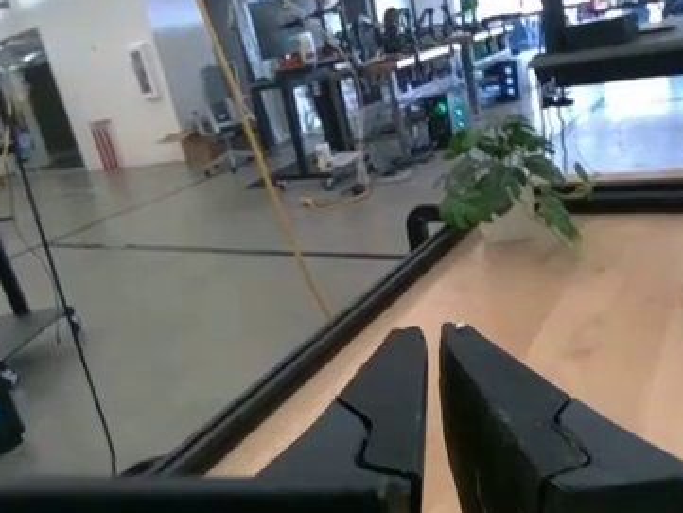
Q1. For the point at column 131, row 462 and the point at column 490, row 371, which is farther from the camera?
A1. the point at column 131, row 462

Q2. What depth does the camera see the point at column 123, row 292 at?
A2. ~3.08 m

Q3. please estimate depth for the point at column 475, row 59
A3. ~4.55 m

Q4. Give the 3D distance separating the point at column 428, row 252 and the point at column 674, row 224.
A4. ~0.26 m

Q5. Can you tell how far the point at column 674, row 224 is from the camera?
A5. ~0.62 m

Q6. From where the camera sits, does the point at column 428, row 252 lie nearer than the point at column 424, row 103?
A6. yep

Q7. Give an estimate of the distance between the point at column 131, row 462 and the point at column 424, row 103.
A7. ~3.25 m

